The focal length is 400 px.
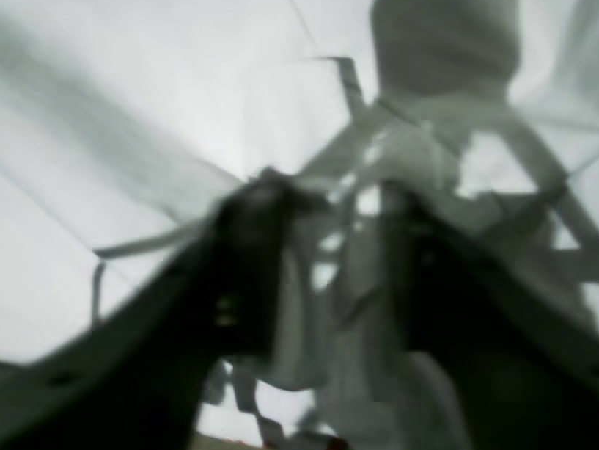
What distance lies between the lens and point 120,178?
6.71 inches

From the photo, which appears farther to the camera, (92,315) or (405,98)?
(92,315)

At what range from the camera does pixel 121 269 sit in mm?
178

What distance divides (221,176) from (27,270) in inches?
4.03

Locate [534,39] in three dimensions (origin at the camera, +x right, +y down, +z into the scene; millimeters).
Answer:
(78, -62, 127)

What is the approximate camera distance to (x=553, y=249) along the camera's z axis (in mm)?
131

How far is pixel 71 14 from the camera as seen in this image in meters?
0.157

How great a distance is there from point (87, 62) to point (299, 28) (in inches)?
3.33

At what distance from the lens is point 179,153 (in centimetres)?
16.4

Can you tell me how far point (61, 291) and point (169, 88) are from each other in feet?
0.332

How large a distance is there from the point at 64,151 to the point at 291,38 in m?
0.104

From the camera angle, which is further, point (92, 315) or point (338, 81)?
point (92, 315)

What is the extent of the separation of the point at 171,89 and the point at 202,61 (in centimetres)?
1.7

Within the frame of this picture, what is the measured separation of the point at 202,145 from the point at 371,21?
0.078m

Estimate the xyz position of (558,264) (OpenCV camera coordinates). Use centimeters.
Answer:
(8.9, 1.4, 13.3)

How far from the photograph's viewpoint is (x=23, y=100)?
169mm

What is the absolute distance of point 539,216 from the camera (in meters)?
0.128

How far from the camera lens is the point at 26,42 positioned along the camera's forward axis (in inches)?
6.40

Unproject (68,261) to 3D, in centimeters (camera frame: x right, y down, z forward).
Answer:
(-10.0, 1.6, 18.1)

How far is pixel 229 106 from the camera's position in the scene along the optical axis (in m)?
0.156
